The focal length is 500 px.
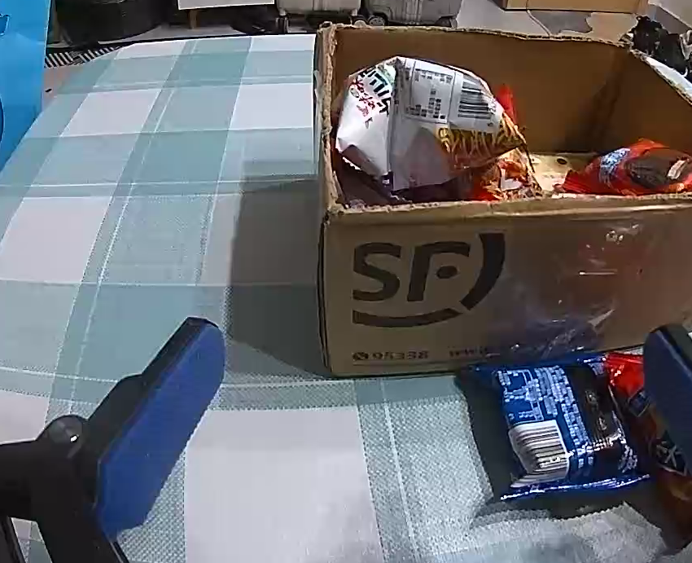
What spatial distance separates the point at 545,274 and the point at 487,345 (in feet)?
0.235

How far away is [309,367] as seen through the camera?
0.342 m

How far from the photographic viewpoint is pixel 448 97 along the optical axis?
267mm

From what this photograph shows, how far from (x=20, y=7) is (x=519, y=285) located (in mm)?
684

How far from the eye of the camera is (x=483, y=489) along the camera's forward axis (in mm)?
282

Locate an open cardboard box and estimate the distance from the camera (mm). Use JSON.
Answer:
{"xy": [554, 272], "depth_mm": 248}

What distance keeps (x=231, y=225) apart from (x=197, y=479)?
0.730 feet

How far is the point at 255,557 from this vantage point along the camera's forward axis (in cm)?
25.7

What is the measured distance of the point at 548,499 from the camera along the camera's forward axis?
0.273m

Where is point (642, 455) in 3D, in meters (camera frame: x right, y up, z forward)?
(0.172, -0.115, 0.255)

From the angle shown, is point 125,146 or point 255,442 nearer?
point 255,442

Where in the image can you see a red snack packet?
(652,427)

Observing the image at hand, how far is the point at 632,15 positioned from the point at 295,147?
347.3 cm

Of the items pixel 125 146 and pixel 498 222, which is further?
pixel 125 146

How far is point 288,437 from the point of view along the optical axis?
12.12 inches

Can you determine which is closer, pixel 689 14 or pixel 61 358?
pixel 61 358

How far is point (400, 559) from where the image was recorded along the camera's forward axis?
0.257 metres

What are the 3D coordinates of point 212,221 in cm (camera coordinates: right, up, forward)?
(-11.9, 4.9, 43.0)

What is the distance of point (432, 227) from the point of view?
0.221 metres

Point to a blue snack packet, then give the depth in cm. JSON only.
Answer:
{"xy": [558, 431], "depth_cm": 26.5}
